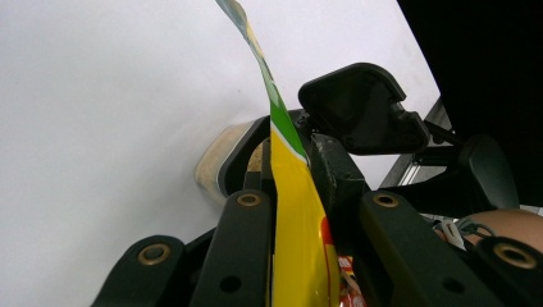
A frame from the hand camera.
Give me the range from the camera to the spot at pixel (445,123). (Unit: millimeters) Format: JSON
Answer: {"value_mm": 1440}
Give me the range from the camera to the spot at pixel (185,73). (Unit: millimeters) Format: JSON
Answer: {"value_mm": 250}
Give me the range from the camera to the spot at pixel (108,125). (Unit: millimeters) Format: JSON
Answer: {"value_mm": 220}
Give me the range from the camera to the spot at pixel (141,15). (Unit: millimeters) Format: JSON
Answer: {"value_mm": 232}
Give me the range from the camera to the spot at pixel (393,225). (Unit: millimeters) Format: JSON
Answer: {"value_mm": 65}
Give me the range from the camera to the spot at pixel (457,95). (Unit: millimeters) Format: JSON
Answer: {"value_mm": 1194}
